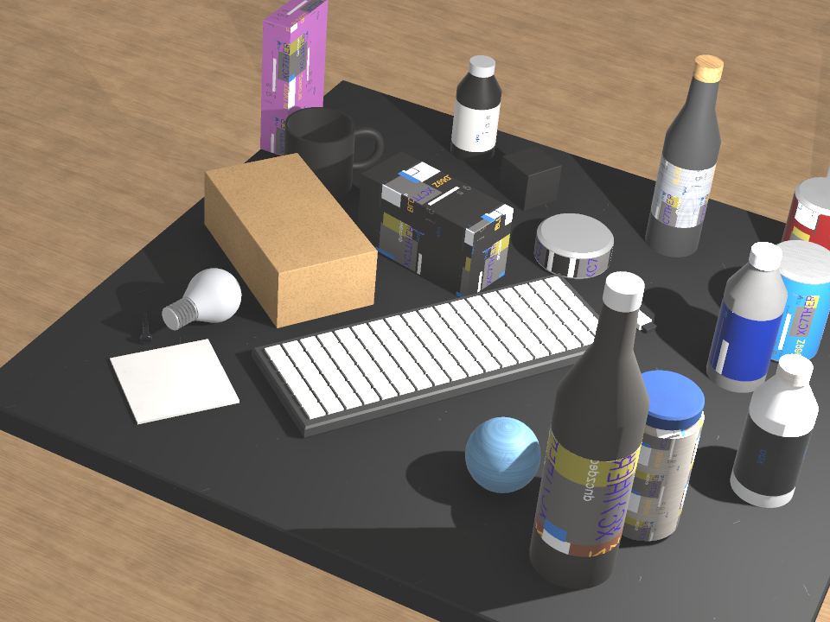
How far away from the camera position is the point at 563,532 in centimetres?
135.2

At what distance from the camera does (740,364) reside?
159.7cm

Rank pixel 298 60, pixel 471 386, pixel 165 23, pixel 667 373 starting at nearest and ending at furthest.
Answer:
pixel 667 373
pixel 471 386
pixel 298 60
pixel 165 23

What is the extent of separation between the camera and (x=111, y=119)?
3.248 meters

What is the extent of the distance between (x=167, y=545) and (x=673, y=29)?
6.542 ft

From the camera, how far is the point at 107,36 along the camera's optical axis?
3523 mm

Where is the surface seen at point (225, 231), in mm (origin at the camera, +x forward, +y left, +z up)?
(1721, 203, 86)

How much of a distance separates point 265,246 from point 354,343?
0.137 meters

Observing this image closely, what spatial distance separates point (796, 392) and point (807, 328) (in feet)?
0.736

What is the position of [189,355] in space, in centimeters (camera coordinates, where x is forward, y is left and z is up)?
(159.4, 22.3, -4.4)

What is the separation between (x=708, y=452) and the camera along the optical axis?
1.543m

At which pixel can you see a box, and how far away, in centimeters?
(434, 224), 168.6 centimeters

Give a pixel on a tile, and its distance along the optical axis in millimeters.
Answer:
(173, 381), 1561 millimeters

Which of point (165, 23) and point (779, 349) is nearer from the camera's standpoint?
point (779, 349)

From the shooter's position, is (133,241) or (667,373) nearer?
(667,373)

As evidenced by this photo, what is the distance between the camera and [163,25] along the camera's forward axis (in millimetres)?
3584

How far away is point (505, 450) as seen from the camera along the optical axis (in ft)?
4.696

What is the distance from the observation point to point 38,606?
2.215 m

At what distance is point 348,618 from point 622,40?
1.885 metres
